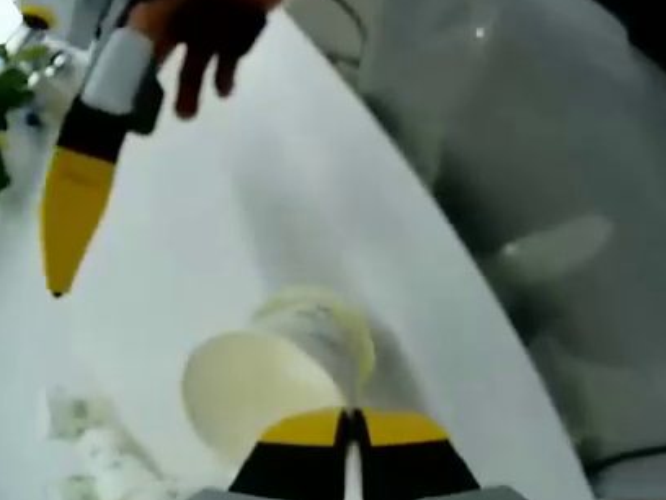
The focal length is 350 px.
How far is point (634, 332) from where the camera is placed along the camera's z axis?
5.57 inches

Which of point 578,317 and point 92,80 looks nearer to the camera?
point 92,80

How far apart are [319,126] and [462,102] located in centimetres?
13.6

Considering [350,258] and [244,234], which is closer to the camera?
[350,258]

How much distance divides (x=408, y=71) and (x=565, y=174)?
0.153 metres

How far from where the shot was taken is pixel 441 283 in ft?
0.784

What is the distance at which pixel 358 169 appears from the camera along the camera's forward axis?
0.933 feet

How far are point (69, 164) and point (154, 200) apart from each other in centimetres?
27.7

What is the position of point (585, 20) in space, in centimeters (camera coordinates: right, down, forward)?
(14.1, -13.3, 12.6)

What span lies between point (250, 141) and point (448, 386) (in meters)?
0.280

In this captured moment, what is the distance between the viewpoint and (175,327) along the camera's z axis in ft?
0.945

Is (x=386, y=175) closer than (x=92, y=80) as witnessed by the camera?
No

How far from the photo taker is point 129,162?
1.250 ft

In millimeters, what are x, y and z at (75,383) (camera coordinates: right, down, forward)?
(-308, 154, 308)

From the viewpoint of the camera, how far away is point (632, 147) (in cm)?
12.6

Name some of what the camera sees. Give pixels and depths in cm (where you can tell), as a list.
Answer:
- white desk [258, 234]: 29.1 cm
- grey chair [585, 234]
- paper cup [275, 373]

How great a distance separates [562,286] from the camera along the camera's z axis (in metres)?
0.196

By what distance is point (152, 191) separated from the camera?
1.145ft
